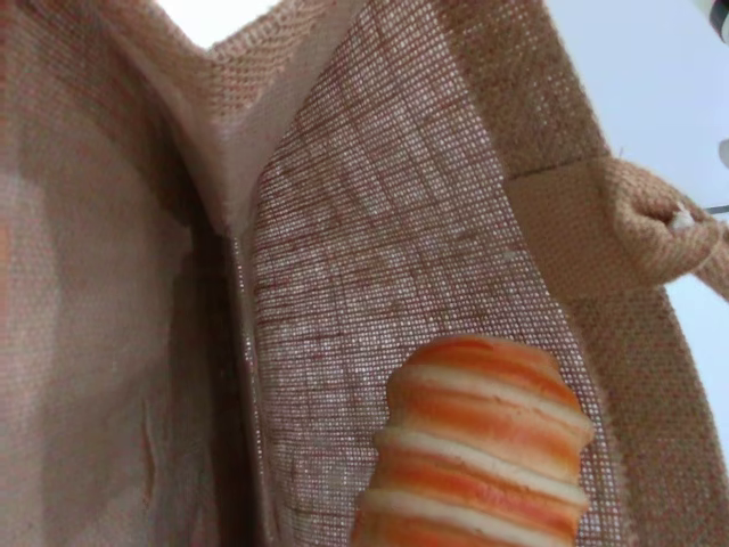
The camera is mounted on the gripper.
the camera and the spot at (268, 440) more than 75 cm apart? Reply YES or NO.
NO
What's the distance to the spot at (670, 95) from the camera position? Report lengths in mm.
638 mm
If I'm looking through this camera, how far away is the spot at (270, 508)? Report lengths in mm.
336 mm
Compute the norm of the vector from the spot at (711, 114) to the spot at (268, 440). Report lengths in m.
0.526 m
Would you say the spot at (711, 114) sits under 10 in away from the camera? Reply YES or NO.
NO
